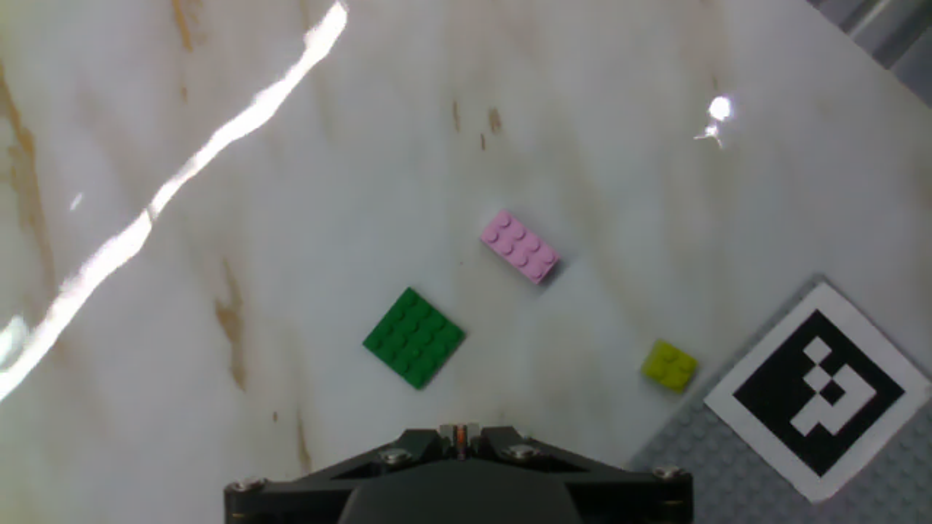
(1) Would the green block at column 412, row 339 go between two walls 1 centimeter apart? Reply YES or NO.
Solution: NO
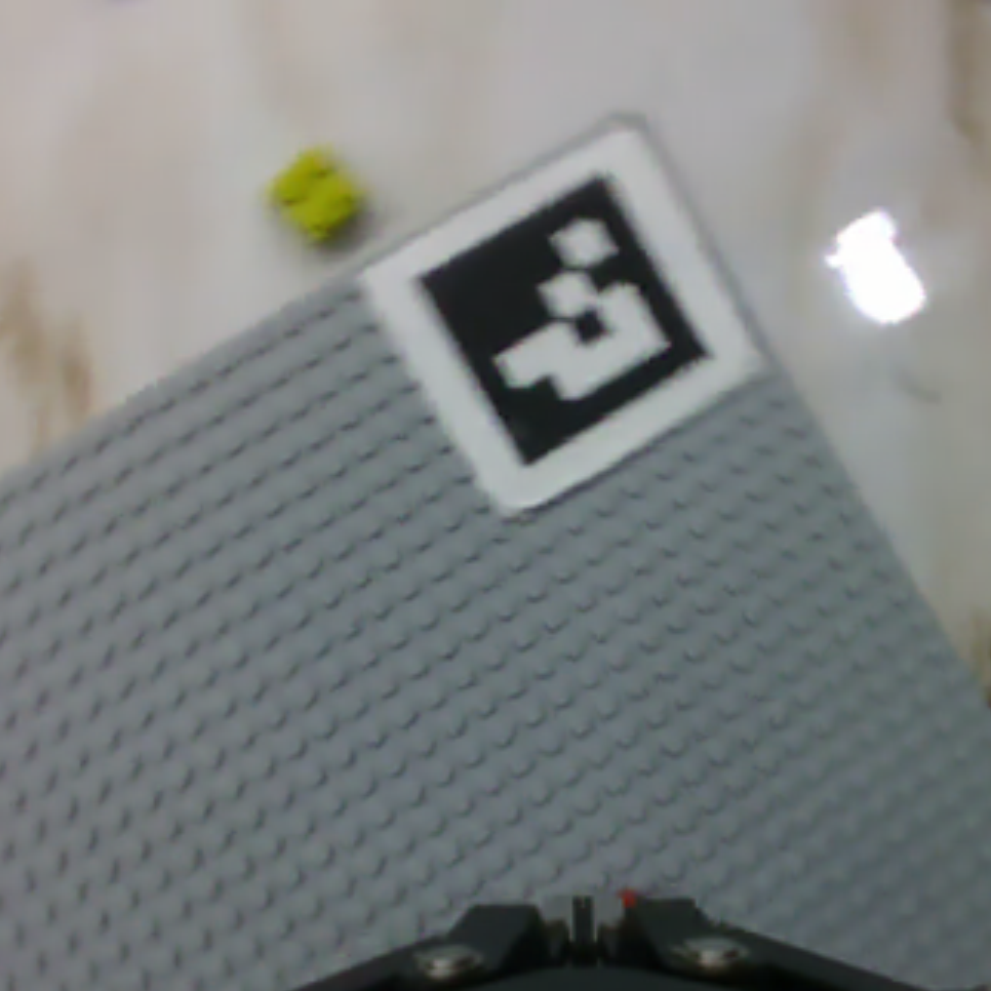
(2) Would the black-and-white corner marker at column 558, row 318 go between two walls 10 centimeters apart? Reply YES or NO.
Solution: YES
